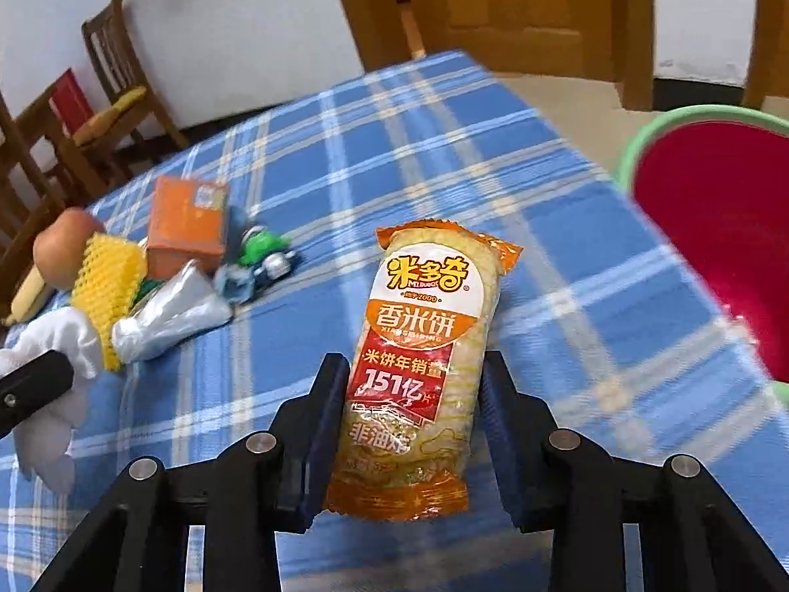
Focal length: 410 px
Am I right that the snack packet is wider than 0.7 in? yes
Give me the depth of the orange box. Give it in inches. 7.4
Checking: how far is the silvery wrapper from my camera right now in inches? 7.4
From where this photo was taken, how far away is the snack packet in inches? 4.7
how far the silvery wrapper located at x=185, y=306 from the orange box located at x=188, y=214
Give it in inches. 1.9
